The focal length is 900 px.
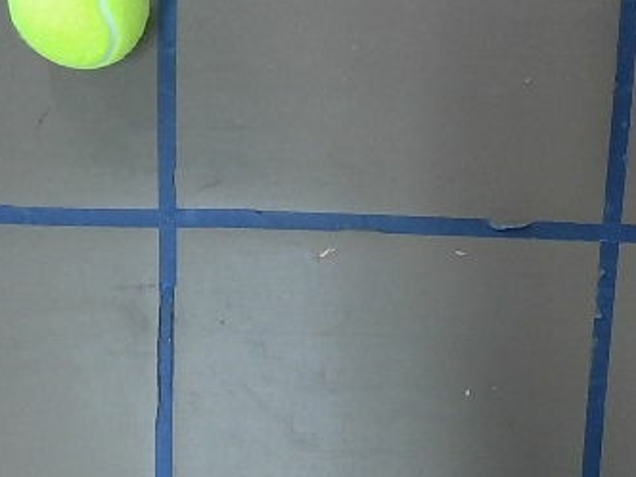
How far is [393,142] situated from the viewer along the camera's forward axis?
0.477 m

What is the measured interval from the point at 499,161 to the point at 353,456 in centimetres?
18.0

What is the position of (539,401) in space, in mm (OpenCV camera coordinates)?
(121, 89, 485)

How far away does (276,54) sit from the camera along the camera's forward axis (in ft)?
1.566

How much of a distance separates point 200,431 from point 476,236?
0.614ft

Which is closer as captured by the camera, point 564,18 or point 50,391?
point 564,18

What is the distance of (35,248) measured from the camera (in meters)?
0.495

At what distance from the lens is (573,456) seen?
48.6cm

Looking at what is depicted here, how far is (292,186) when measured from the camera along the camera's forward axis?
19.02 inches

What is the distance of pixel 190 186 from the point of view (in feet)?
1.596

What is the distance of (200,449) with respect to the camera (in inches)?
19.67

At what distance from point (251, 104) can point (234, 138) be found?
0.020m

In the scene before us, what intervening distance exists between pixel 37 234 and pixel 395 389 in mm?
214

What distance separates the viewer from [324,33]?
0.475m

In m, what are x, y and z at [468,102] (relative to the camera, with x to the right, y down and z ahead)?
(0.079, -0.071, 0.473)

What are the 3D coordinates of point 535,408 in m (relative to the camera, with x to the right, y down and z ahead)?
(0.119, 0.093, 0.485)

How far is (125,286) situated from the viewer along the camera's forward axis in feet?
1.620

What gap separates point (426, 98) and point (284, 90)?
75mm

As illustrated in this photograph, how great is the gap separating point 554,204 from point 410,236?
0.254ft
